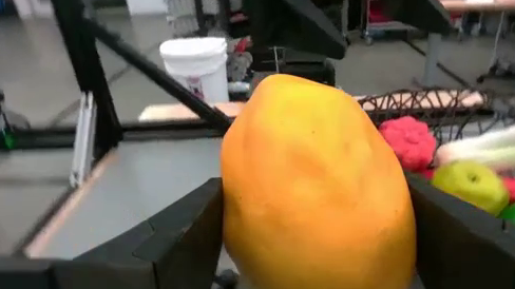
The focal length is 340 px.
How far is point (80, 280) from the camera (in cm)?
4.0
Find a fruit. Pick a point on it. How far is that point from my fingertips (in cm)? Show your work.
Where the fingertips would meet: pixel (309, 188), depth ≈ 10.9 cm
Fruit: pixel (321, 226), depth ≈ 8.3 cm
Forward = object depth − fingertip depth = 8.3 − 10.9 = -2.6 cm
Right of the fingertips ≈ 0.0 cm
Down from the fingertips ≈ 0.5 cm
Straight-line distance = √(forward² + right² + down²) = √((-2.6)² + 0.0² + 0.5²) = 2.6 cm
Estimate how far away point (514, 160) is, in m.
0.386
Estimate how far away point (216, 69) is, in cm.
225.1
